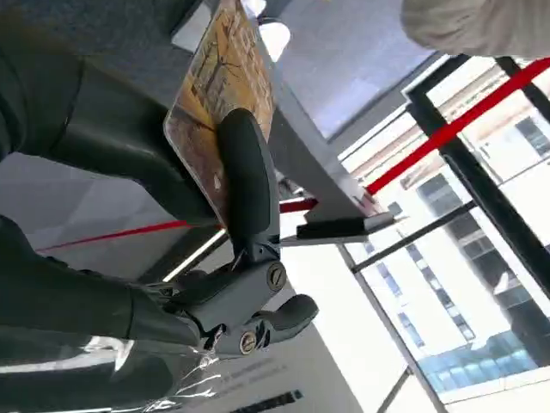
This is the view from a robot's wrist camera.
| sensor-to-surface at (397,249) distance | 402 centimeters |
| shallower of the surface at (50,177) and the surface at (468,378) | the surface at (50,177) |
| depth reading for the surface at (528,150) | 316 centimeters |
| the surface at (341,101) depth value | 324 centimeters |
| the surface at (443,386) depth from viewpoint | 369 centimeters |
